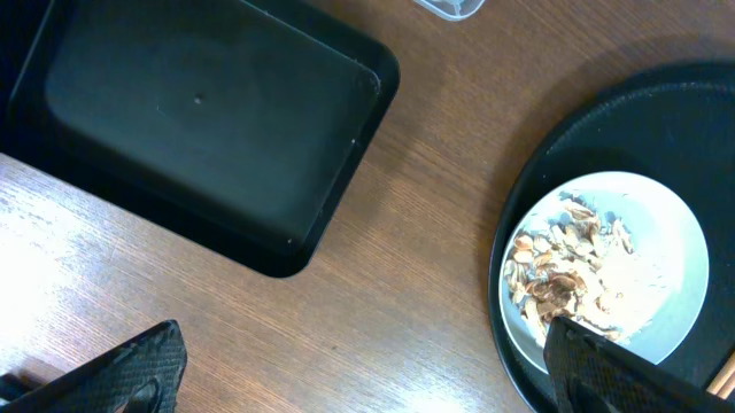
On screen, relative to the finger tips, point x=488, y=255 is higher.
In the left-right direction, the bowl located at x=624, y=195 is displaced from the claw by 22 centimeters right.
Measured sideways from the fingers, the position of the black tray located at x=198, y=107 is 13 centimeters left.
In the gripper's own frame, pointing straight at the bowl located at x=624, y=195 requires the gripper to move down.
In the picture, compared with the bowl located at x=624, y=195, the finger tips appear lower.
